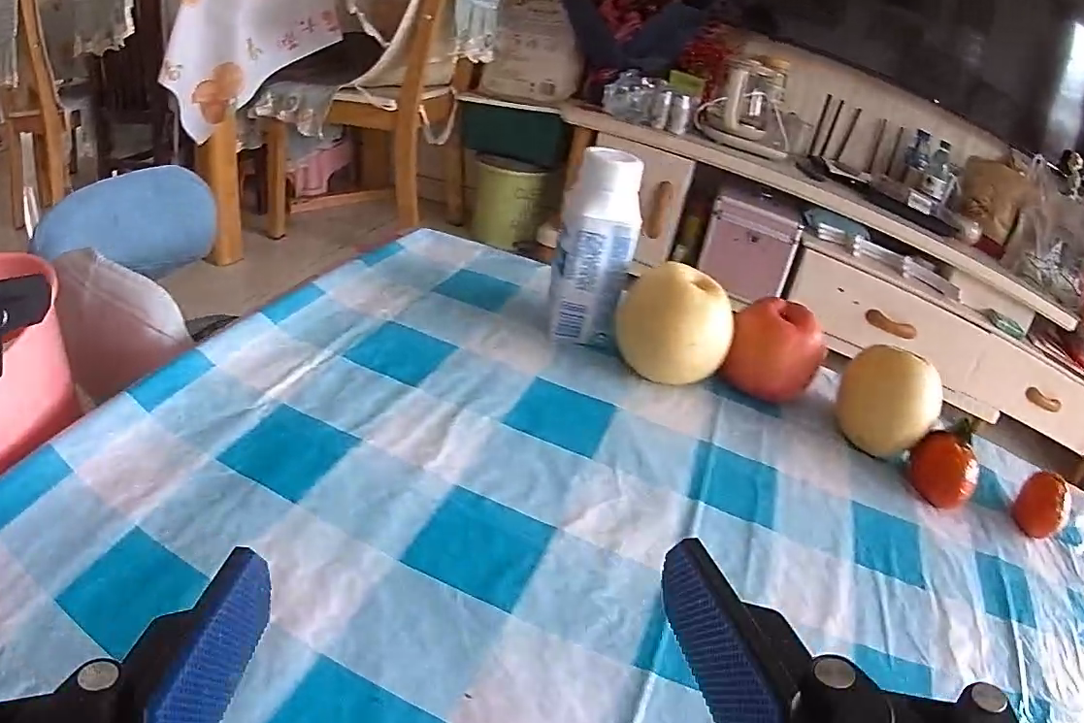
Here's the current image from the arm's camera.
Which is nearer the left edge of the frame, the red apple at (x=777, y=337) or the white bottle at (x=600, y=223)?
The white bottle
A curtain drawn sideways across the camera's view hides the white bottle at (x=600, y=223) sooner than the red apple. Was it drawn from the left or right?
Left
To hold on to the light blue cushion at (x=147, y=218) for as long as possible while panning, which way should the camera go, left or right?
Left
If this photo were rotated 360 degrees, which side would the pink bin at (x=7, y=420) be on, right or left?
Left
